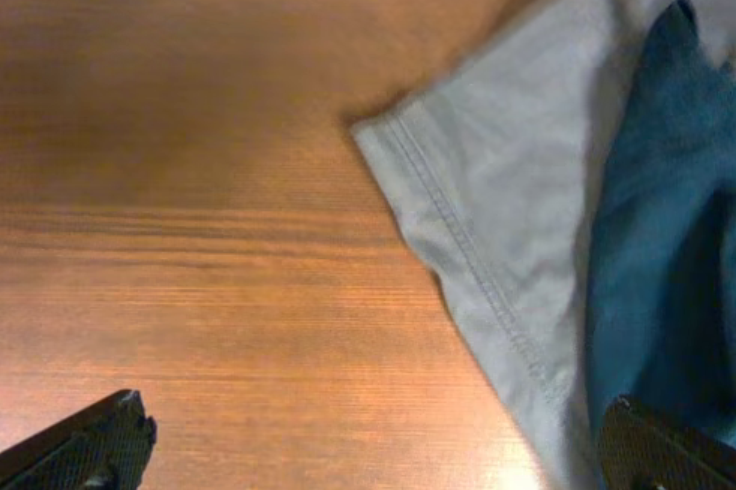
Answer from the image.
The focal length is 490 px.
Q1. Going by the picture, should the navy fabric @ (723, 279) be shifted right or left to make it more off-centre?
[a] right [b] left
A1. [a]

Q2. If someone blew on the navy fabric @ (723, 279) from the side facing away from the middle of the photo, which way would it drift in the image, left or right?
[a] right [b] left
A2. [b]

